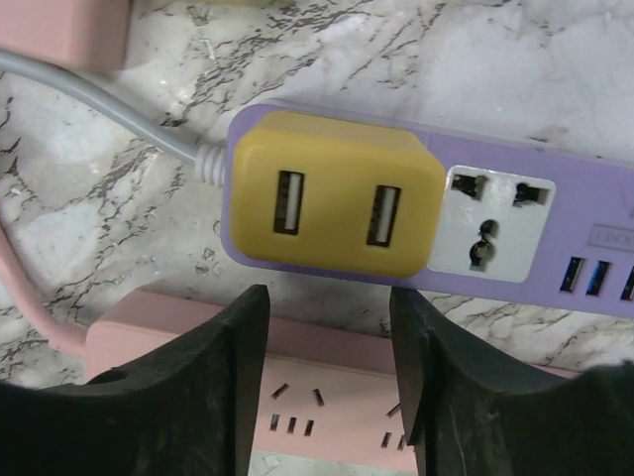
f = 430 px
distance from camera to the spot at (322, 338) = 0.159 m.
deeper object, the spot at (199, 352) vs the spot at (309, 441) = The spot at (309, 441).
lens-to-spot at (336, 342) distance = 0.159 m.
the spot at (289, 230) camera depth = 0.095 m.
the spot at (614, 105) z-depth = 0.142 m.
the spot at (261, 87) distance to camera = 0.145 m.
